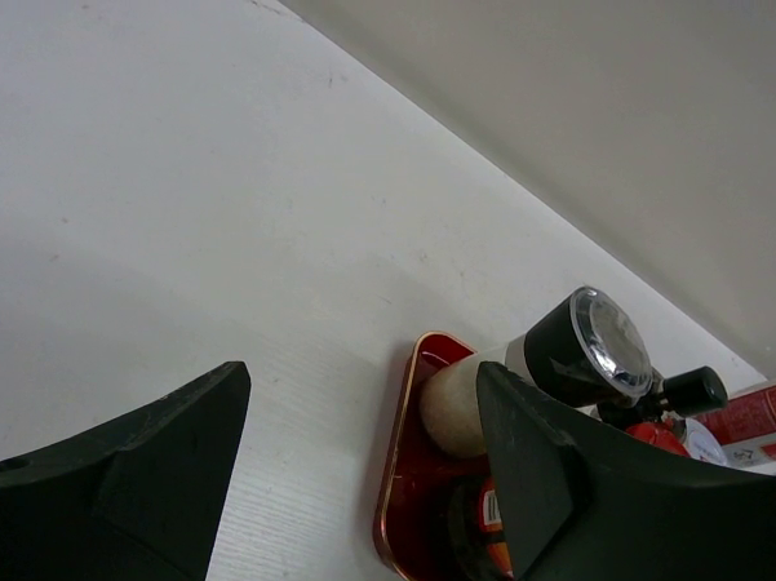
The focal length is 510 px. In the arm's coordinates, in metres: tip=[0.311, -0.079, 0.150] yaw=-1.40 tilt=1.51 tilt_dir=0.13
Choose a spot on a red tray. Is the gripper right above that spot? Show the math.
Red tray: at (418, 470)
Spot straight below the gripper: (202, 488)
Gap right in the picture ≈ 0.130 m
Gap up in the picture ≈ 0.032 m
Picture right, in the arm's axes = (cos(yaw), sin(yaw)) = (cos(-1.40), sin(-1.40)) = (0.170, -0.985)
Picture up, in the arm's axes = (-sin(yaw), cos(yaw)) = (0.985, 0.170)
Move = gap right × picture right + gap up × picture up = 0.130 × (0.170, -0.985) + 0.032 × (0.985, 0.170) = (0.054, -0.123) m
New position = tip + move = (0.311, -0.079) + (0.054, -0.123) = (0.365, -0.202) m
Length of the move = √(0.054² + (-0.123)²) = 0.134 m
Lined up (within 0.02 m)? 0.134 ≥ 0.02, so no
